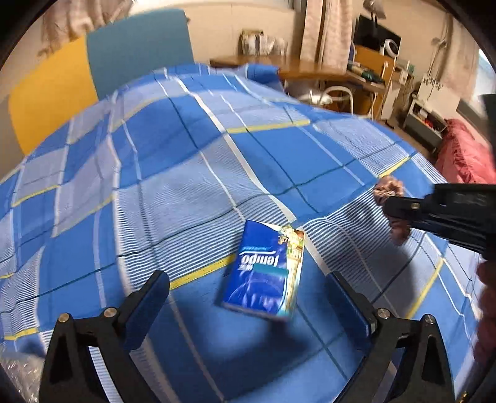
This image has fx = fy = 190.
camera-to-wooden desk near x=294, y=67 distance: 59.7 cm
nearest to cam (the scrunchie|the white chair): The scrunchie
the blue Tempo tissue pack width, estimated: 5.4 cm
